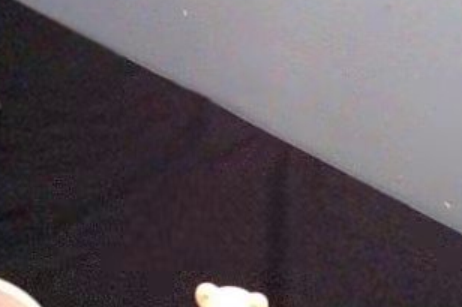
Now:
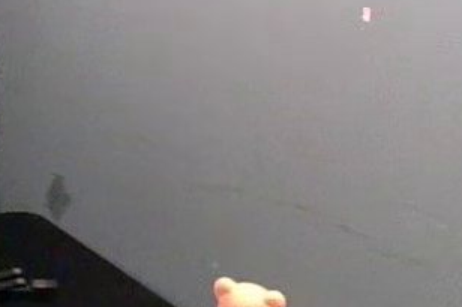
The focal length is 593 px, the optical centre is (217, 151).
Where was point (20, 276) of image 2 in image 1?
out of view
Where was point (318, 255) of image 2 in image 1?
out of view
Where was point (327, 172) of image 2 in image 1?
out of view
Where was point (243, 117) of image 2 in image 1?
out of view
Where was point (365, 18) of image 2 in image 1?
out of view
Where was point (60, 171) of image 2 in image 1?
out of view
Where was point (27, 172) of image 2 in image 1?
out of view
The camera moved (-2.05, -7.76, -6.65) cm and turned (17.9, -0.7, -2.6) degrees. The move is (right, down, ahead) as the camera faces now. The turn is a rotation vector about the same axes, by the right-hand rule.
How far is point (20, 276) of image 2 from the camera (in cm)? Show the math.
In image 1: out of view, so can't triangulate
Depth ≈ 45.2 cm
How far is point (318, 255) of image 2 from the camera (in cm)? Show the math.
In image 1: out of view, so can't triangulate
Depth ≈ 54.1 cm
